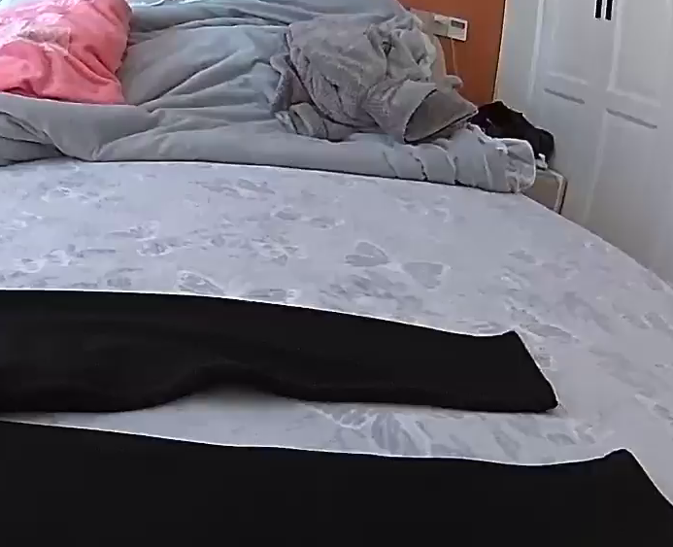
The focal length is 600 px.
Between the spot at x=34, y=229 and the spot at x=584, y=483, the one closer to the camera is the spot at x=584, y=483.
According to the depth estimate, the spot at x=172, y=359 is 425 millimetres from the camera.
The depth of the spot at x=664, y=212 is 1720 millimetres.
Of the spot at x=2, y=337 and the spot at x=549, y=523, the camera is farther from the spot at x=2, y=337.
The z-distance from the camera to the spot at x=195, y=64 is 1416 millimetres.
